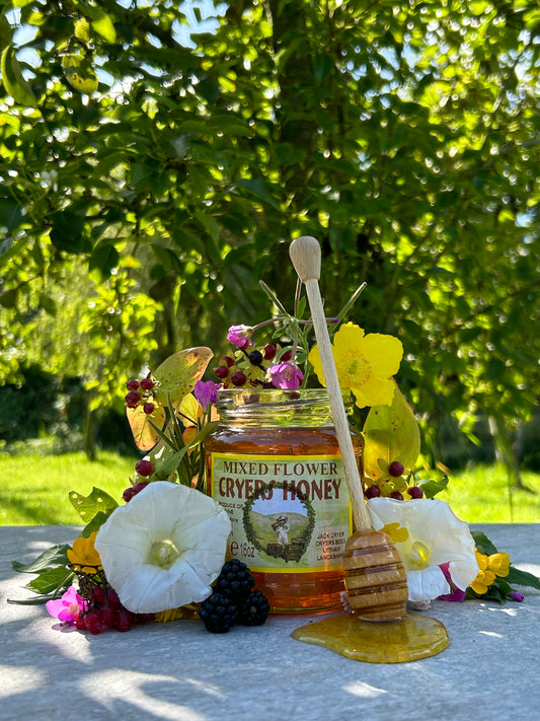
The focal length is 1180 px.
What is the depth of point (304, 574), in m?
0.554
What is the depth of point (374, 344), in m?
0.587
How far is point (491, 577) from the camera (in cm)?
60.0
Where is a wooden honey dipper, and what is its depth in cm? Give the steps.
Pixel: (365, 543)
Edge pixels: (301, 238), (383, 619)
Apparent size = sqrt((383 - 301)^2 + (619 - 238)^2) = 390 px
Actual size ≈ 17.7 cm
Depth = focal length * actual size / apparent size = 1180 * 17.7 / 390 = 53.6 cm
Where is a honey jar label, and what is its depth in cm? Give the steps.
Pixel: (284, 510)
Edge pixels: (211, 473), (345, 542)
Apparent size = sqrt((345 - 211)^2 + (542 - 473)^2) = 151 px
Actual size ≈ 7.0 cm
Depth = focal length * actual size / apparent size = 1180 * 7.0 / 151 = 54.7 cm
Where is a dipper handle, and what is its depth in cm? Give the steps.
Pixel: (311, 278)
Edge pixels: (303, 235), (364, 527)
Apparent size = sqrt((364 - 303)^2 + (527 - 235)^2) = 298 px
Actual size ≈ 13.9 cm
Depth = focal length * actual size / apparent size = 1180 * 13.9 / 298 = 55.0 cm
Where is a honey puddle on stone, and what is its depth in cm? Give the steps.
Pixel: (378, 638)
Edge pixels: (291, 634), (449, 640)
Apparent size = sqrt((449 - 291)^2 + (640 - 634)^2) = 158 px
Actual size ≈ 7.1 cm
Depth = focal length * actual size / apparent size = 1180 * 7.1 / 158 = 53.0 cm
